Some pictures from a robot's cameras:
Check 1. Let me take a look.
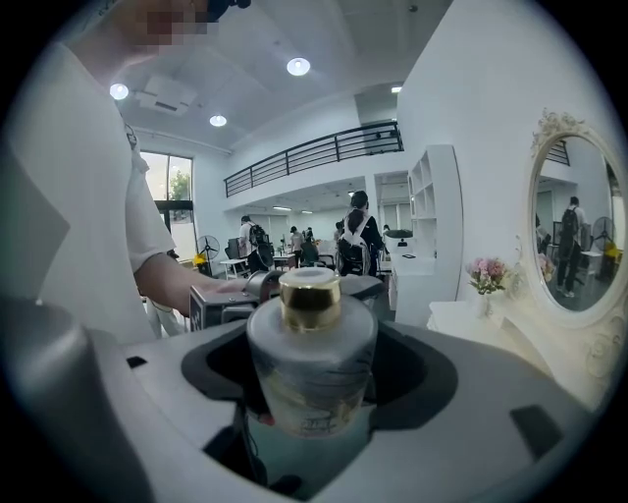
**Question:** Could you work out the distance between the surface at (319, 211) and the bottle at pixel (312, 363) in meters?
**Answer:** 5.85 meters

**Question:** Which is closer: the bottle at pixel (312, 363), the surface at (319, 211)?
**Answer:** the bottle at pixel (312, 363)

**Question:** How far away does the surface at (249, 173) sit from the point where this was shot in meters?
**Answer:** 4.58 meters

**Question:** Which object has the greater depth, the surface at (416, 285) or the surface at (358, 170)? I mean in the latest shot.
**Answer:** the surface at (358, 170)

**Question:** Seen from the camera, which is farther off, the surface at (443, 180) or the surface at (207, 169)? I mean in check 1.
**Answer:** the surface at (207, 169)

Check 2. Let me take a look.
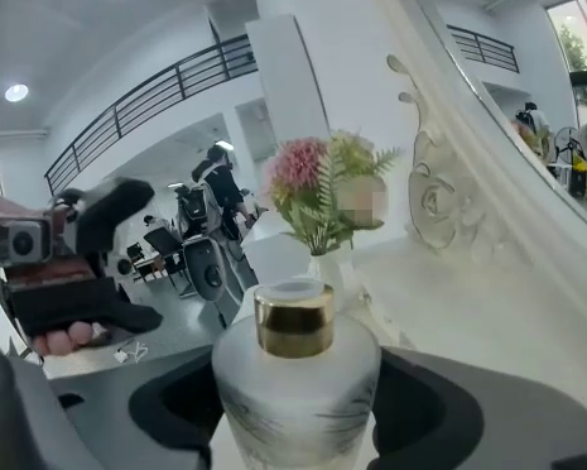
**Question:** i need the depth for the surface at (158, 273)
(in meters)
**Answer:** 3.43 meters

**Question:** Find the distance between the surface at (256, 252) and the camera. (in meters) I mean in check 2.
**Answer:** 1.04 meters

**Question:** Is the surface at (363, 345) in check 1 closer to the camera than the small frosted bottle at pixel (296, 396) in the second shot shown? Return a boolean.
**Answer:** false

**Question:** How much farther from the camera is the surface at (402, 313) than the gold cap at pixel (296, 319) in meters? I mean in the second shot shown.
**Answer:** 0.13 meters

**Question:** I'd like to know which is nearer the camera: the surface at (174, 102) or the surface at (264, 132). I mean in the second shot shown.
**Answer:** the surface at (174, 102)

